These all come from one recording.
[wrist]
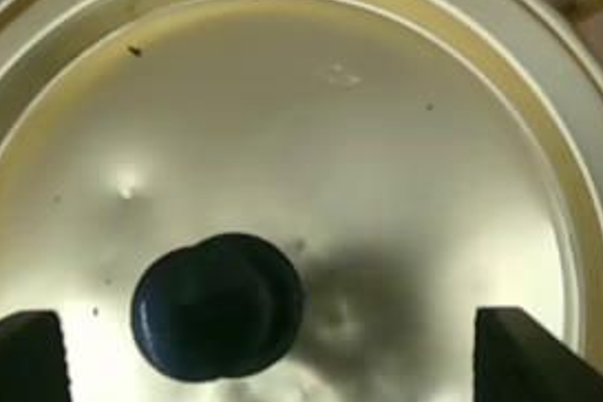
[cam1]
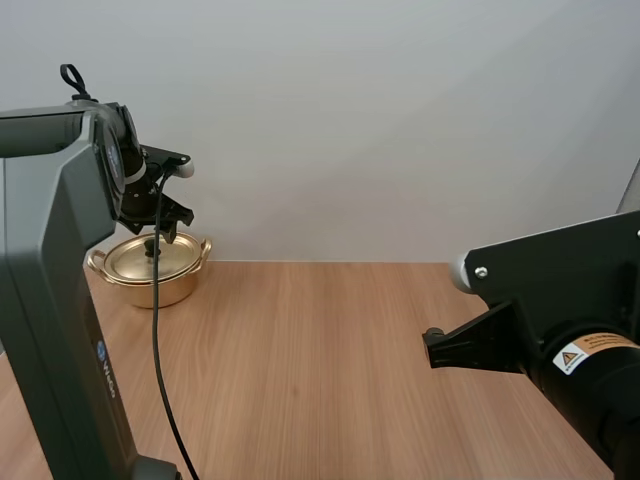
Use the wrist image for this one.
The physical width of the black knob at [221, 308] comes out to 33 millimetres.
